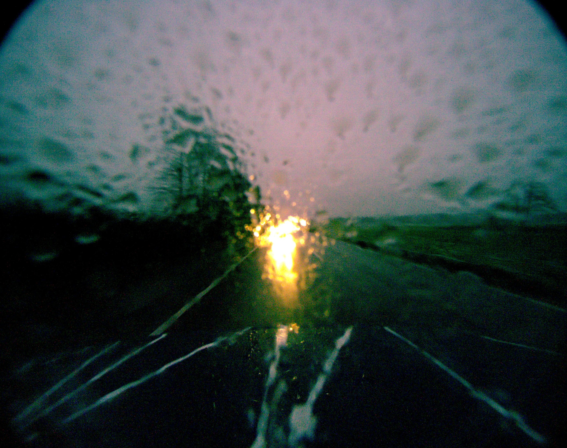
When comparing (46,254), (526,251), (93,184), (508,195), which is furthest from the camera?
(508,195)

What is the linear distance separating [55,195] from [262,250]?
29.8ft

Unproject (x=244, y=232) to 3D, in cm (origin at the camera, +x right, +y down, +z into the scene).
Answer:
(-709, 117, 3496)

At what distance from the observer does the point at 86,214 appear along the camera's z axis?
695cm

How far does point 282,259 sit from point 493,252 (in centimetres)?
1925

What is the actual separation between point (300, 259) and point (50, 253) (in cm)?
833

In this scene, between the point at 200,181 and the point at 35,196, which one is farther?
the point at 200,181

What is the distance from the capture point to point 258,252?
12.0 m

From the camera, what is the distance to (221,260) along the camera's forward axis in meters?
10.6

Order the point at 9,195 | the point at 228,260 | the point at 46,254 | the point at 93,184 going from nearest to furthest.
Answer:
1. the point at 9,195
2. the point at 46,254
3. the point at 93,184
4. the point at 228,260

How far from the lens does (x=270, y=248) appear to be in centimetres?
1358

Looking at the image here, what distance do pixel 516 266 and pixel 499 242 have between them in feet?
59.2

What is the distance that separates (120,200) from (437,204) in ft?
34.7

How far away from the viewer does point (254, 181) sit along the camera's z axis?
51.1m

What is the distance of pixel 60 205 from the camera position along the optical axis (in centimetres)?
696

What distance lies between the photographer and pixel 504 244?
22320 mm

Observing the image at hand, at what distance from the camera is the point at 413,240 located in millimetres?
28085

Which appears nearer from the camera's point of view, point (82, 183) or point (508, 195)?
point (82, 183)

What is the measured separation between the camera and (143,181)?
21427 mm

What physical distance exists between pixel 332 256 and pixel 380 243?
16744 millimetres

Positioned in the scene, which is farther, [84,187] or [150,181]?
[150,181]

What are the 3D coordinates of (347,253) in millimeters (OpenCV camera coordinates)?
(3621, 1538, 11388)

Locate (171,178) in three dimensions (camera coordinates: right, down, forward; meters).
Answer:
(-12.58, -5.27, 22.19)
